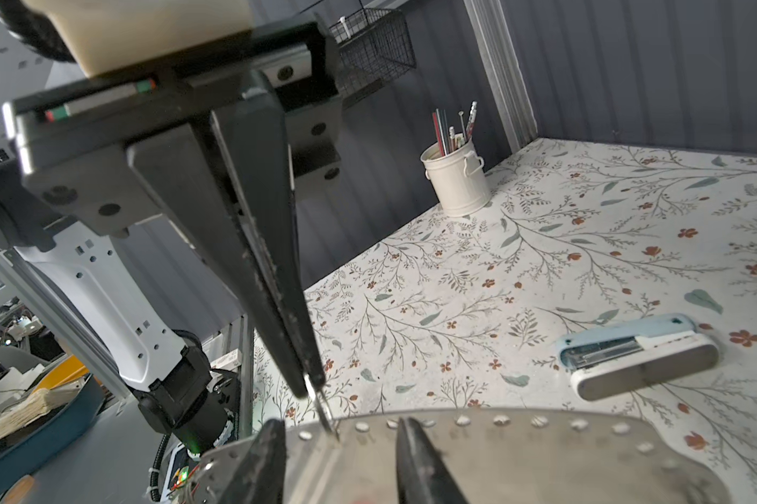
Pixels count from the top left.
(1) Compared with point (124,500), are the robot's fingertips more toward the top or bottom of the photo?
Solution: top
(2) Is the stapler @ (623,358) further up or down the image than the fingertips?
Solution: up
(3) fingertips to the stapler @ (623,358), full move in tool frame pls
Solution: 23.5 centimeters to the right, then 13.4 centimeters down, then 15.7 centimeters forward
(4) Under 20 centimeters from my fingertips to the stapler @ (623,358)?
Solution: no
